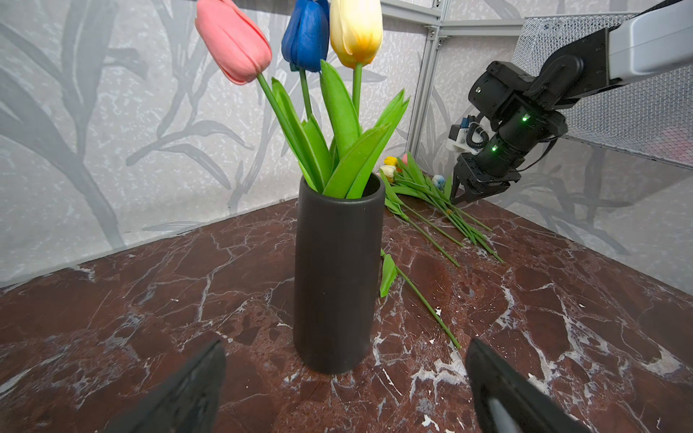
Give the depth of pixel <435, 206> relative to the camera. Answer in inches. roughly 23.7 inches
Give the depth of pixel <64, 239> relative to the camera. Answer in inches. roughly 15.8 inches
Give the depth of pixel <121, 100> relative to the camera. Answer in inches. roughly 14.8 inches
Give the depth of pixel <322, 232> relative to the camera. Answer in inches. roughly 7.6 inches
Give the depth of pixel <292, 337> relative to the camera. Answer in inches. roughly 12.5 inches
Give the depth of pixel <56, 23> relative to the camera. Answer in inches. roughly 12.2 inches
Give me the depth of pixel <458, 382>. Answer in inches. roughly 11.3 inches
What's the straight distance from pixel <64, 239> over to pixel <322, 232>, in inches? roughly 19.4 inches
